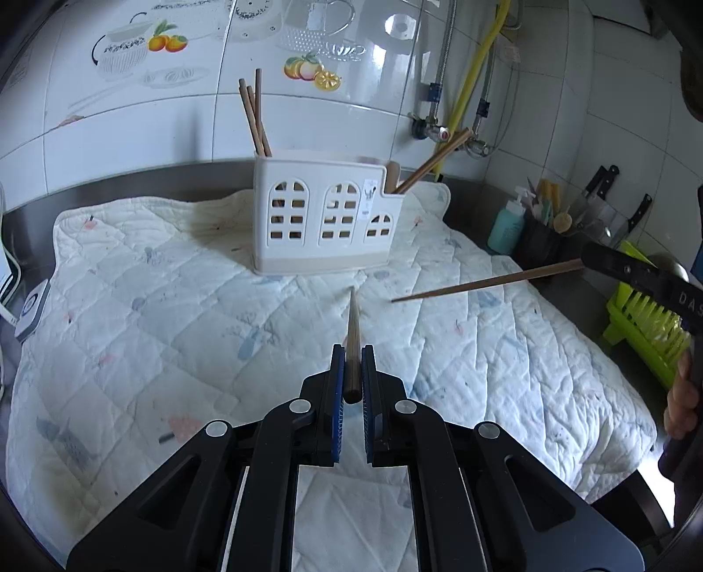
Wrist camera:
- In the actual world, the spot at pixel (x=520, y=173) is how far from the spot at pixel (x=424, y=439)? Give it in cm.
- Around 70.2 centimeters, point to point.
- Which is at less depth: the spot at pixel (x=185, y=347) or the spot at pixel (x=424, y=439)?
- It's the spot at pixel (x=424, y=439).
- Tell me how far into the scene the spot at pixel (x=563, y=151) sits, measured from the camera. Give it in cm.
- Around 47.9 centimeters.
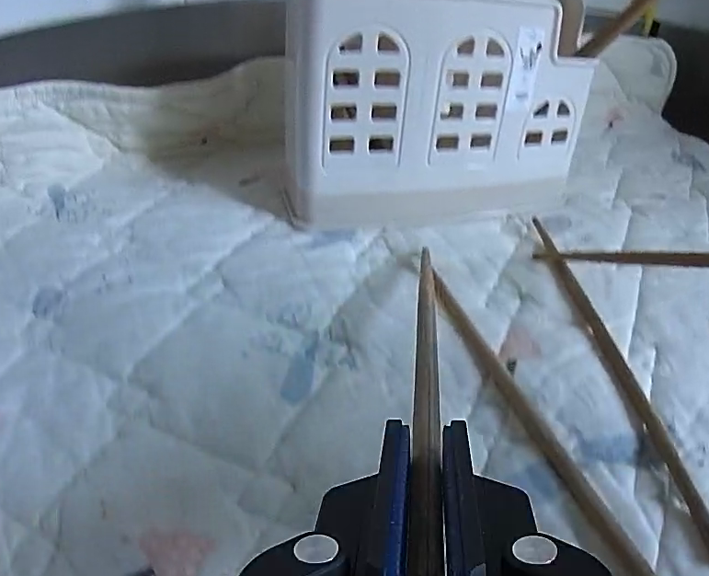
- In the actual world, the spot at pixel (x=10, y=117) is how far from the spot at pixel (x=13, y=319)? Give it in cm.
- Around 17.6 centimeters, point to point.
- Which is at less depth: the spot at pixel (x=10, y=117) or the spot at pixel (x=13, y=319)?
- It's the spot at pixel (x=13, y=319).
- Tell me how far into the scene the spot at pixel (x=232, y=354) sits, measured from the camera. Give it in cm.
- Around 24.9 centimeters.
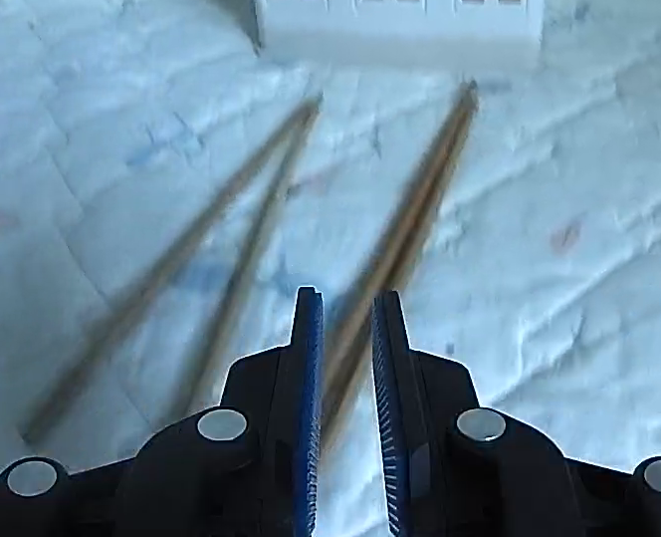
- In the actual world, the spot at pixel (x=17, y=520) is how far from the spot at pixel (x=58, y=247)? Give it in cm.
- Around 25.1 centimeters, point to point.
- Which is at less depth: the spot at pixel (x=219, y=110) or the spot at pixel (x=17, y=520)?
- It's the spot at pixel (x=17, y=520).
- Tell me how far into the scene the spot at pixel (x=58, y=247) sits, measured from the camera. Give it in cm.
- Around 29.0 centimeters.
